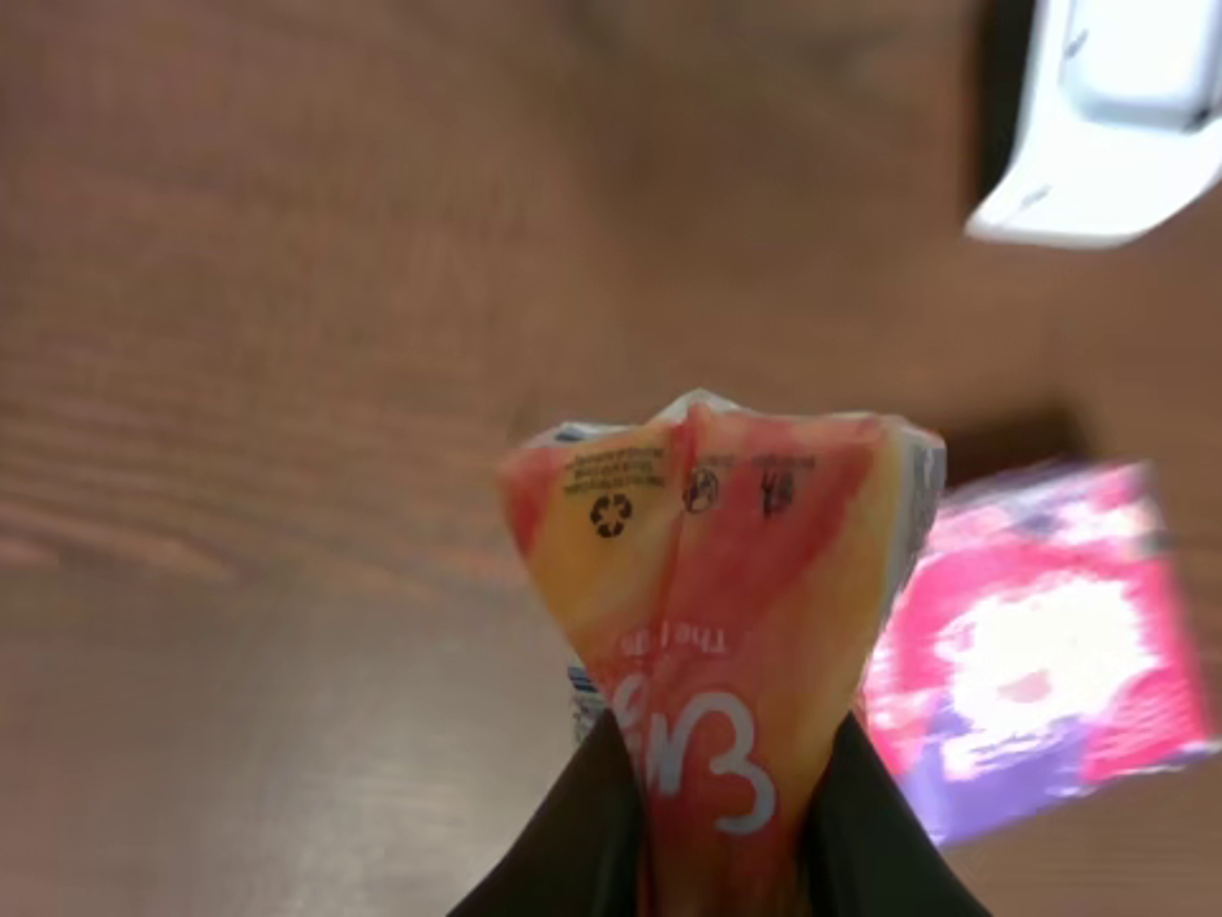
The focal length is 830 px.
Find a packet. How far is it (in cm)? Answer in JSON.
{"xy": [1029, 683], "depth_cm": 29.9}
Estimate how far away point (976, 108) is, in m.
0.372
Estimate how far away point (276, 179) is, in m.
0.318
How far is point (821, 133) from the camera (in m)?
0.358
